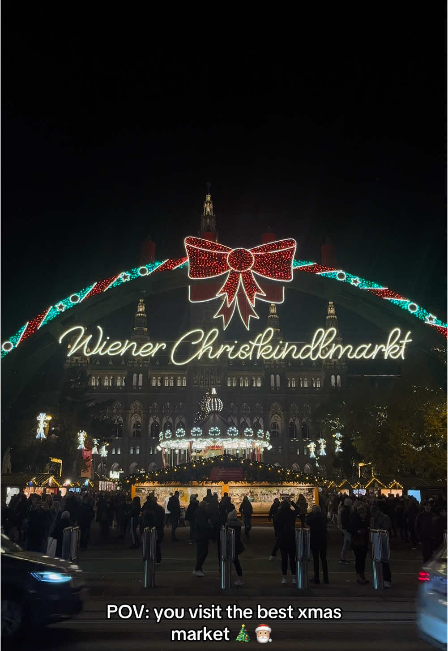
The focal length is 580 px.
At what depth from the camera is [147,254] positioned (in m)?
19.0

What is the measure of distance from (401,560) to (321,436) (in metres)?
50.4

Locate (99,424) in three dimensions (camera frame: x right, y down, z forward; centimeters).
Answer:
(-1054, 838, 4903)

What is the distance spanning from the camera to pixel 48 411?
1497 inches

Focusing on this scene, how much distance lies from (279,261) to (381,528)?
7.71 meters

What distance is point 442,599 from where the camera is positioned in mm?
5602

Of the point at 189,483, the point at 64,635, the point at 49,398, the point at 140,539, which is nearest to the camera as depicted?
the point at 64,635

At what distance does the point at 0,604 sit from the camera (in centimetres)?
662

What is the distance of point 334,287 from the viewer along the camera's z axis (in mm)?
16406

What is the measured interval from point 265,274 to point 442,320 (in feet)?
16.4

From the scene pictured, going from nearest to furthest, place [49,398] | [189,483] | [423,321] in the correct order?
1. [423,321]
2. [189,483]
3. [49,398]

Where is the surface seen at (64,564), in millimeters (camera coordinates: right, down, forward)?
(-2095, 3149, 7609)

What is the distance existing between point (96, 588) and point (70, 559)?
1.70 m

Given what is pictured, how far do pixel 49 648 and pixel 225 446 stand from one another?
30.8m

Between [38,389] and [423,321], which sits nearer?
[423,321]

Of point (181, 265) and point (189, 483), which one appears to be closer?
point (181, 265)

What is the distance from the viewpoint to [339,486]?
117ft

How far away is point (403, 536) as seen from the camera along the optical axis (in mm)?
20594

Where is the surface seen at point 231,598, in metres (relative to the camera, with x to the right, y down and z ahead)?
(0.12, 4.46, 9.46)

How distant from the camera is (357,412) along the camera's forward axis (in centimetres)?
4488

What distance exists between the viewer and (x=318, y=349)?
19453mm

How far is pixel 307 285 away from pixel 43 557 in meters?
11.1

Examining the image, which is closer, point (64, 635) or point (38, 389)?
point (64, 635)
